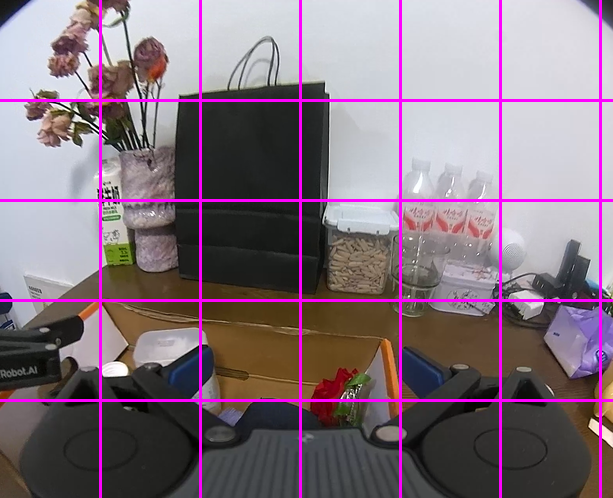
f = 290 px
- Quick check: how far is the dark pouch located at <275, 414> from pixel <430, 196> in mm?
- 417mm
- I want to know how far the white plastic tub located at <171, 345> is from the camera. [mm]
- 217mm
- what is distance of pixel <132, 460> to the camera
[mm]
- 37mm
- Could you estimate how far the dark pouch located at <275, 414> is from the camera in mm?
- 207mm
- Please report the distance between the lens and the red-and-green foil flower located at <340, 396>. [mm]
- 216mm
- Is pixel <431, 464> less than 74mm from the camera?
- yes
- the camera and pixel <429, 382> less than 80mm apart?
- no
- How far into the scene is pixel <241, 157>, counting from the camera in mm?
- 434mm
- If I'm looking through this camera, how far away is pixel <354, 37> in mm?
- 428mm
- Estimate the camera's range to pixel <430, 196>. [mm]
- 465mm
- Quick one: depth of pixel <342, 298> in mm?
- 469mm
